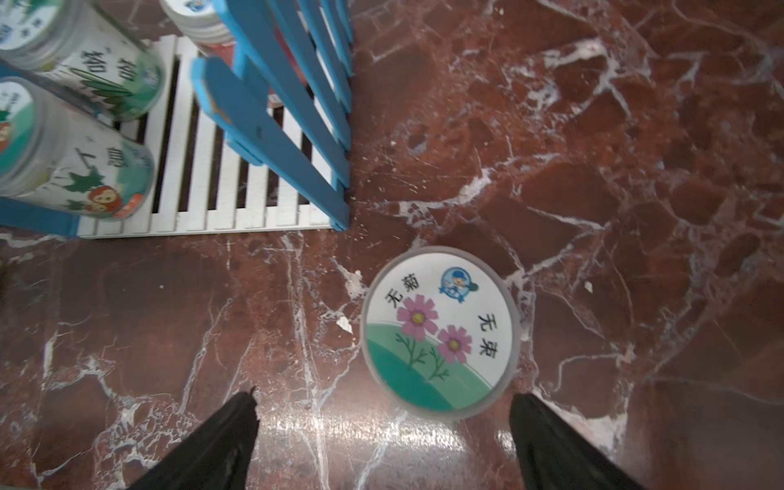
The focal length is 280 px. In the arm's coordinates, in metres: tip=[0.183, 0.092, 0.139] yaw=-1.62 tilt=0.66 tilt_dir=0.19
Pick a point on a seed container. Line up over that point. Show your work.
Seed container: at (439, 329)
Going straight down, the gripper lands at: (403, 367)
Gap right in the picture ≈ 0.020 m
Gap up in the picture ≈ 0.019 m
Picture right, in the arm's axes = (cos(yaw), sin(yaw)) = (cos(-1.62), sin(-1.62)) = (-0.049, -0.999)
Picture up, in the arm's axes = (-sin(yaw), cos(yaw)) = (0.999, -0.049)
Move = gap right · picture right + gap up · picture up = 0.020 · (-0.049, -0.999) + 0.019 · (0.999, -0.049) = (0.018, -0.021) m
Goal = tip + move = (0.183, 0.092) + (0.018, -0.021) = (0.201, 0.071) m
Distance to move = √(0.018² + (-0.021)²) = 0.028 m
Lined up before moving (within 0.02 m)? 0.028 ≥ 0.02, so no
